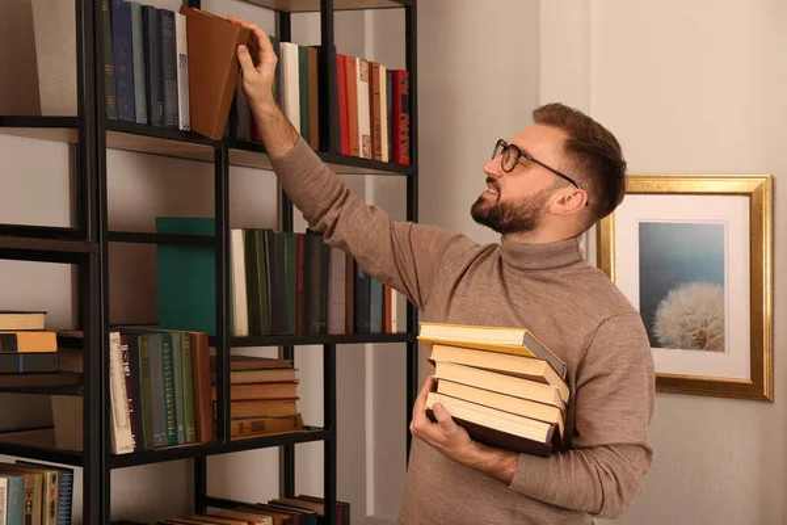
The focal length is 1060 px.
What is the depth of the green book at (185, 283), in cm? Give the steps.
Opposite edges: (184, 217), (187, 330)
Physical size: about 28.3 cm
Apparent size = sqrt((187 - 184)^2 + (330 - 217)^2) = 113 px
Depth = focal length * physical size / apparent size = 1060 * 28.3 / 113 = 265.5 cm
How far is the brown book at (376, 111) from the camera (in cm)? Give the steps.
Opposite edges: (376, 62), (376, 159)
Physical size: about 27.0 cm
Apparent size = 159 - 62 = 97 px
Depth = focal length * physical size / apparent size = 1060 * 27.0 / 97 = 295.1 cm
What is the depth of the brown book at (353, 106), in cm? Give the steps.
Opposite edges: (351, 56), (354, 156)
Physical size: about 27.1 cm
Apparent size = sqrt((354 - 351)^2 + (156 - 56)^2) = 100 px
Depth = focal length * physical size / apparent size = 1060 * 27.1 / 100 = 287.3 cm
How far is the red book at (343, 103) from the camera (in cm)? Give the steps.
Opposite edges: (341, 53), (344, 154)
Physical size: about 27.0 cm
Apparent size = sqrt((344 - 341)^2 + (154 - 53)^2) = 101 px
Depth = focal length * physical size / apparent size = 1060 * 27.0 / 101 = 283.4 cm
